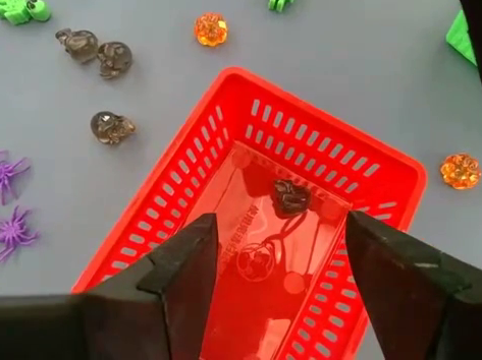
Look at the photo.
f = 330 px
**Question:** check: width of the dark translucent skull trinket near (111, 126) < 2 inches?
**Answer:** yes

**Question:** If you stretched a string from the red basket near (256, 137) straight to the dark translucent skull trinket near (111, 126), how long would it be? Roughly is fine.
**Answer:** 0.09 metres

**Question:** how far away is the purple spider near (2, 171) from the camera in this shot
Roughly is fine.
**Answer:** 0.20 metres

